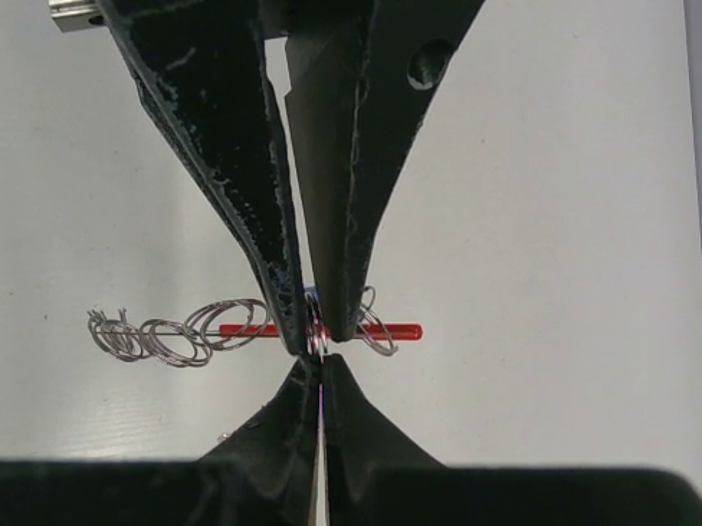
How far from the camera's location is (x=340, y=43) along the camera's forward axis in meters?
0.095

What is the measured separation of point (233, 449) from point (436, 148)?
430 mm

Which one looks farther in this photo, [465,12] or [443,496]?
[465,12]

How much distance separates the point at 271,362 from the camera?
400mm

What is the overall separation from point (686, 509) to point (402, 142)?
0.082 meters

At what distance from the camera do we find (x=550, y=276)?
0.533 meters

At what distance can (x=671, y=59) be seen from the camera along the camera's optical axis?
64.3 cm

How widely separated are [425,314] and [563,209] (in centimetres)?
19.0

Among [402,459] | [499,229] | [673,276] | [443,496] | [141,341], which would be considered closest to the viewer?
[443,496]

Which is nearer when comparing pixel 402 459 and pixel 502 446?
pixel 402 459

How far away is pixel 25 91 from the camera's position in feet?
1.122

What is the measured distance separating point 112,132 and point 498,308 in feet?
1.120

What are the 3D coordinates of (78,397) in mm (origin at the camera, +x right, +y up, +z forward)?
(-172, -85, 340)

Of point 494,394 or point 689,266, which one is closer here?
point 494,394

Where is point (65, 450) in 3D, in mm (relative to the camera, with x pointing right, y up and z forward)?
(-178, -117, 333)

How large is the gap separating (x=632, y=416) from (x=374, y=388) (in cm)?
30.6

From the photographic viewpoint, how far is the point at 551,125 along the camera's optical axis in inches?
21.64

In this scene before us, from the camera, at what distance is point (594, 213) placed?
56.8 cm

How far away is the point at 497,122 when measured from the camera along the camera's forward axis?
518 millimetres

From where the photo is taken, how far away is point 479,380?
0.485m

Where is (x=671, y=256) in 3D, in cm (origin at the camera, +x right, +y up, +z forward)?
(34.6, 0.6, 61.8)

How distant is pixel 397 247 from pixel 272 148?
365mm

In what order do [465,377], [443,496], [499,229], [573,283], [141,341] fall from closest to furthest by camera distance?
[443,496] → [141,341] → [465,377] → [499,229] → [573,283]
